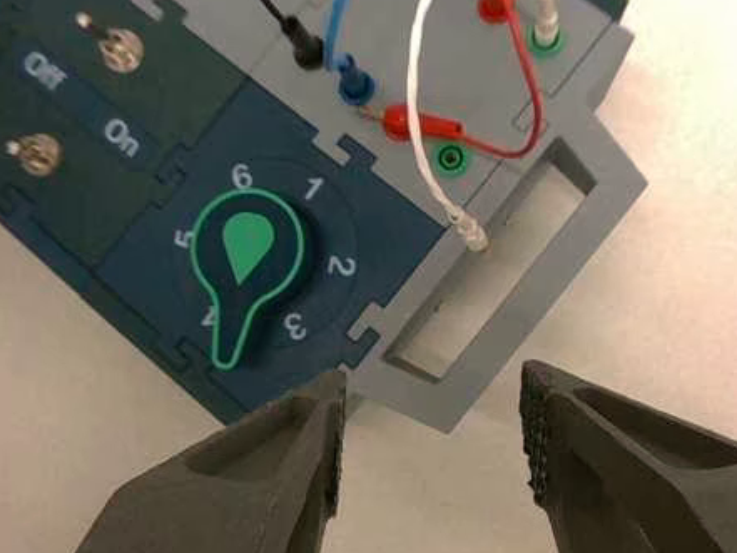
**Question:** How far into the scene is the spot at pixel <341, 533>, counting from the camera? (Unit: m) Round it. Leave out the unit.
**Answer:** 0.35

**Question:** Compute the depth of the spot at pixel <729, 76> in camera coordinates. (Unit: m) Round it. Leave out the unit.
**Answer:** 0.33

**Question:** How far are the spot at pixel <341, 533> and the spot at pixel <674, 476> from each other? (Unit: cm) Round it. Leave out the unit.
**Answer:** 29

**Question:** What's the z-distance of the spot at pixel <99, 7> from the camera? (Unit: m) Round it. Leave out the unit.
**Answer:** 0.29

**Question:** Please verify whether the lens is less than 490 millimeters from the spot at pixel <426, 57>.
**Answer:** Yes.

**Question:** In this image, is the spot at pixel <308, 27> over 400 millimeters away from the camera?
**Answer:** No.

